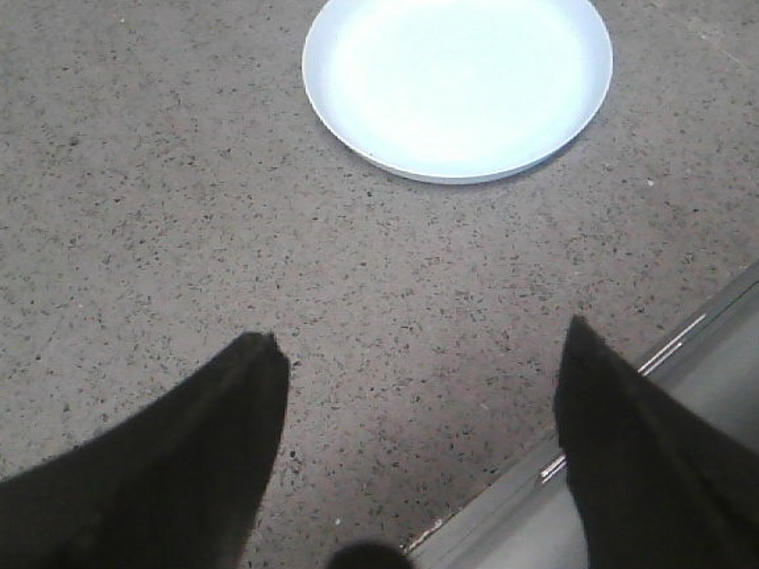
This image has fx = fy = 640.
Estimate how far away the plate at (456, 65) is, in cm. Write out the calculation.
Actual size ≈ 18.1 cm
Opposite edges: (303, 67), (612, 67)
Size in the image = 612 − 303 = 309 px
Distance = focal length × actual size ÷ size in the image = 640 × 18.1 ÷ 309 = 37.5 cm
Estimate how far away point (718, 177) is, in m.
0.357
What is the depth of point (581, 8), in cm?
40.3
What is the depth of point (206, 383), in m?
0.094
